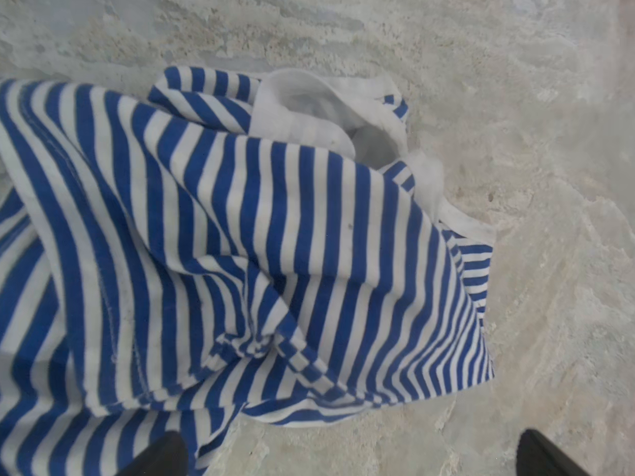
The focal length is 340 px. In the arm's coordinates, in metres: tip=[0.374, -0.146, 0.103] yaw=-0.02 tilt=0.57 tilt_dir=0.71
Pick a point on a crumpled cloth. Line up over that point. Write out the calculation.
Crumpled cloth: pixel (188, 257)
Where the gripper would land: (274, 343)
Offset right in the image ≈ -0.037 m
Offset up in the image ≈ 0.047 m
Image right, in the arm's axes = (cos(yaw), sin(yaw)) = (cos(-0.02), sin(-0.02)) = (1.000, -0.020)
Image up, in the arm's axes = (-sin(yaw), cos(yaw)) = (0.020, 1.000)
Move = offset right × image right + offset up × image up = -0.037 × (1.000, -0.020) + 0.047 × (0.020, 1.000) = (-0.036, 0.048) m
New position = tip + move = (0.374, -0.146) + (-0.036, 0.048) = (0.338, -0.098) m
Length of the move = √((-0.036)² + 0.048²) = 0.060 m
Lined up to begin with (within 0.02 m)? 0.060 ≥ 0.02, so no
